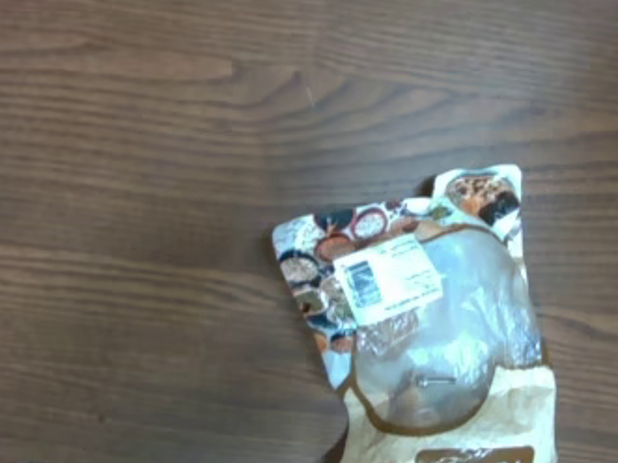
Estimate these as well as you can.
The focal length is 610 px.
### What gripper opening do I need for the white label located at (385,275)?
around 4.7 centimetres

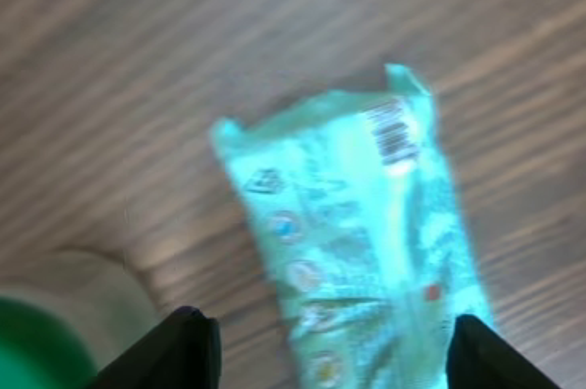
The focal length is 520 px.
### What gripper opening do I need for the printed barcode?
around 1.5 centimetres

